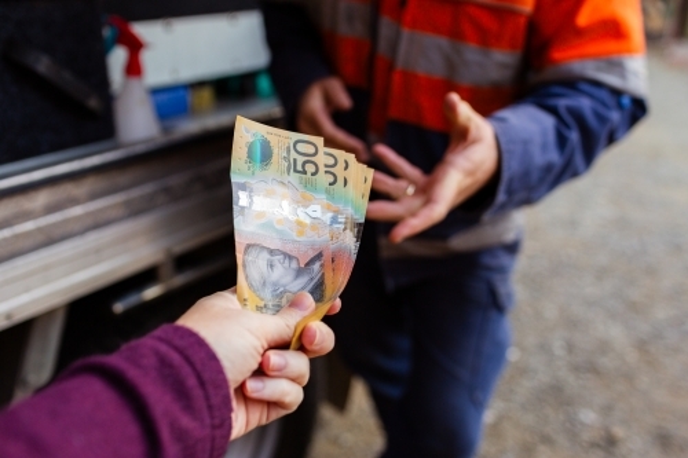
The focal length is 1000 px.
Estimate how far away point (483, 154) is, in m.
1.821
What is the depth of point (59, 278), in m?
1.848
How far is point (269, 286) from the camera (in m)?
1.408
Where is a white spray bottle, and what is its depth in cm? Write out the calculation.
Location: (132, 92)
Edge pixels: (121, 18), (138, 140)
Size in the image = sqrt((138 - 121)^2 + (140 - 18)^2) = 123 px
Physical size ≈ 26.0 cm
Distance = focal length * physical size / size in the image = 1000 * 26.0 / 123 = 211.4 cm
